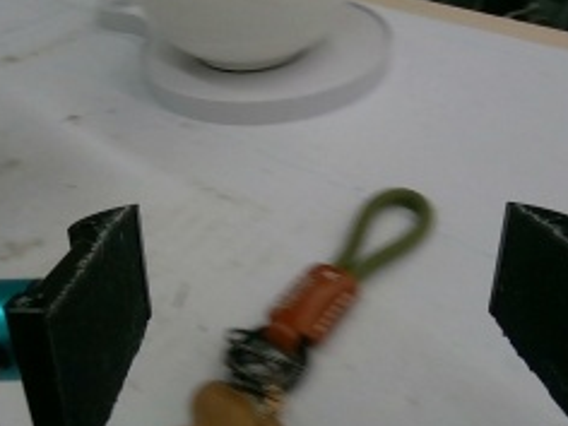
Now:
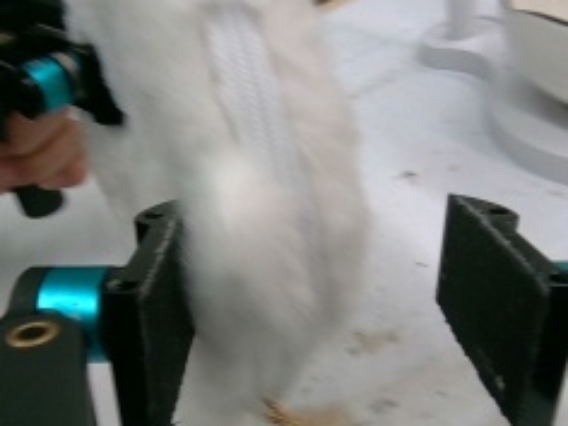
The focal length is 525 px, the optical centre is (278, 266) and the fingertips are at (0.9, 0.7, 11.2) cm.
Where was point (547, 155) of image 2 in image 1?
[181, 97]
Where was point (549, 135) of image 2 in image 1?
[184, 82]
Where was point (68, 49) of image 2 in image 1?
out of view
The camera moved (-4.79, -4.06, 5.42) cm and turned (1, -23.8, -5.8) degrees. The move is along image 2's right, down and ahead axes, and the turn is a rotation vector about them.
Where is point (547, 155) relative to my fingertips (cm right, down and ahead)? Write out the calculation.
Match in image 1: (181, 97)
Lens distortion: small
Without the rotation = (181, 97) rotated by (-1, 23.8, 5.8) degrees = (420, 107)
Parallax in x = 420 - 547 = -127 px
Pixels from centre = 420 - 278 = 142 px
Depth = (focal length × move right - pixels from centre × move ahead) / parallax = (525 × (-4.79) - 142 × 5.42) / (-127) = (-2514.75 - 769.64) / (-127) = -3284.39 / (-127) = 25.9 cm
Right of the camera = (x - centre x) × depth / focal length = (547 - 278) × 25.9 / 525 = 13.3 cm
Down from the camera = (y - centre y) × depth / focal length = (155 - 266) × 25.9 / 525 = -5.5 cm
Offset = (right, down, depth) - fingertips = (13.3, -5.5, 25.9) - (0.9, 0.7, 11.2) = (12.4, -6.2, 14.7) cm
Would closing now pinch that exact spot? no
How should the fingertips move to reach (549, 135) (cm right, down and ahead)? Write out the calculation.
Match in image 1: (184, 82)
Lens distortion: small
Without the rotation = (184, 82) rotated by (-1, 23.8, 5.8) degrees = (424, 91)
Parallax in x = 424 - 549 = -125 px
Pixels from centre = 424 - 278 = 146 px
Depth = (focal length × move right - pixels from centre × move ahead) / parallax = (525 × (-4.79) - 146 × 5.42) / (-125) = (-2514.75 - 791.32) / (-125) = -3306.07 / (-125) = 26.4 cm
Right of the camera ≈ 13.8 cm
Down from the camera ≈ -6.6 cm
Offset = (right, down, depth) - fingertips = (13.8, -6.6, 26.4) - (0.9, 0.7, 11.2) = (12.9, -7.3, 15.2) cm
Would closing now pinch that exact spot? no
